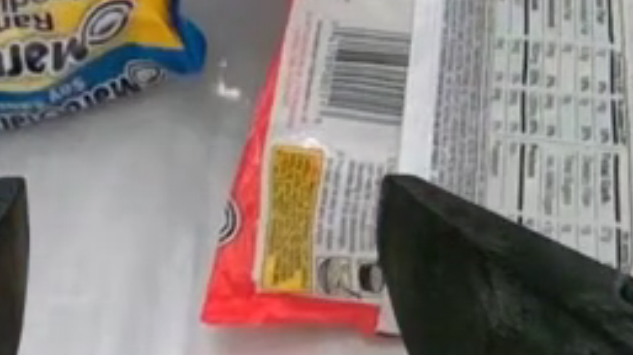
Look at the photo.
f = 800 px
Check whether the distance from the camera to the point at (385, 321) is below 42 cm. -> yes
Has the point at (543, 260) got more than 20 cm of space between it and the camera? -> no
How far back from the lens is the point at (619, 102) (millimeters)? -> 230 mm
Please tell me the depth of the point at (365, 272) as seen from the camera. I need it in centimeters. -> 22 cm
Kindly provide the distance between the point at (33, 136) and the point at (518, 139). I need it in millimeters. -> 152 mm
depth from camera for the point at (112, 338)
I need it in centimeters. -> 23 cm
